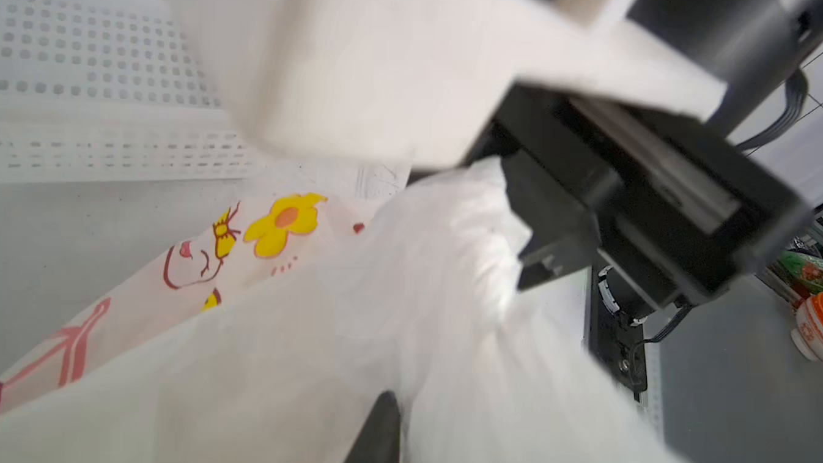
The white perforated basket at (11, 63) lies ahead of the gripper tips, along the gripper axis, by 24.0 cm.
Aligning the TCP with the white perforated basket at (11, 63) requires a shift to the left.
